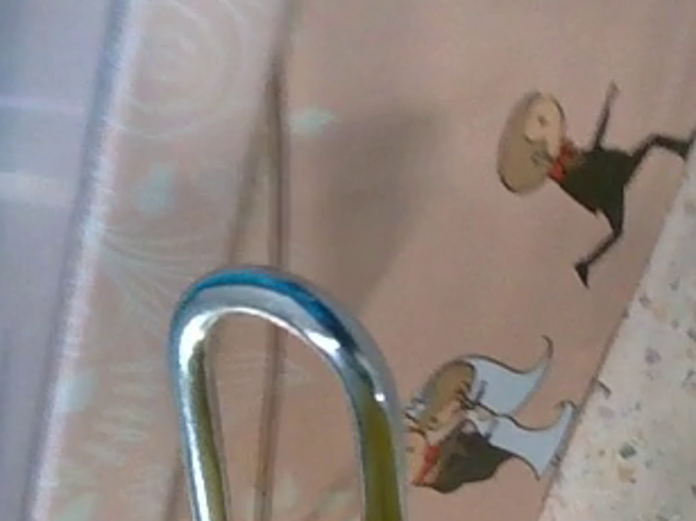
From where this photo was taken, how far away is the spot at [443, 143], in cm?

10.3 cm

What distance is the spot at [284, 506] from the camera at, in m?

0.118 m

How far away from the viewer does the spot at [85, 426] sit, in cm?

9.6 cm

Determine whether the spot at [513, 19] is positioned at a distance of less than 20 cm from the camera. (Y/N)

Y

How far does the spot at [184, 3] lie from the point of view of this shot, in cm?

8.2 cm

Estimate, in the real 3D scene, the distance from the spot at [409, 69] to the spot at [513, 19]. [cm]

1.5 cm

